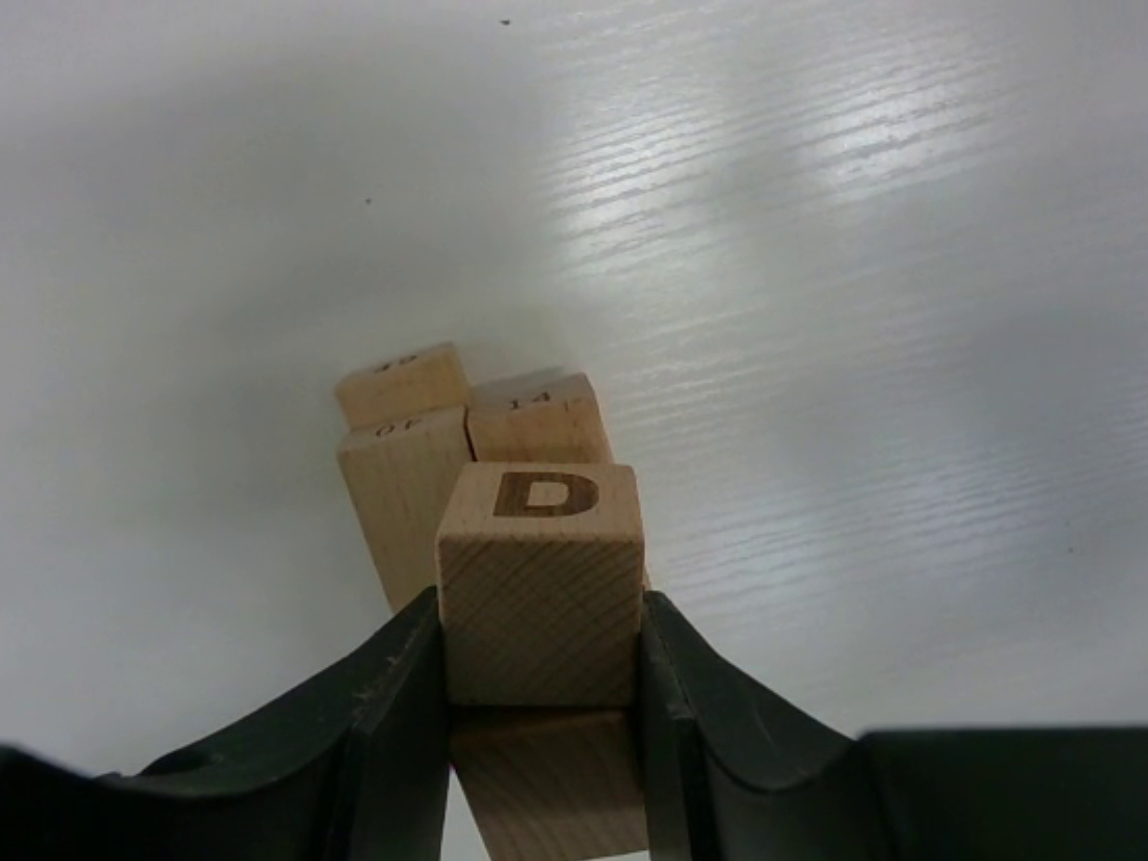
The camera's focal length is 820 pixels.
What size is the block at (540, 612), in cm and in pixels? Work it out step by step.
True size ≈ 4.1 cm
Endpoints: (540, 464), (540, 706)
Apparent size = 706 - 464 = 242 px
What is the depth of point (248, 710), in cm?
19.8
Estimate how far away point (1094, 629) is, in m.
0.211
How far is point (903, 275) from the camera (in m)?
0.176
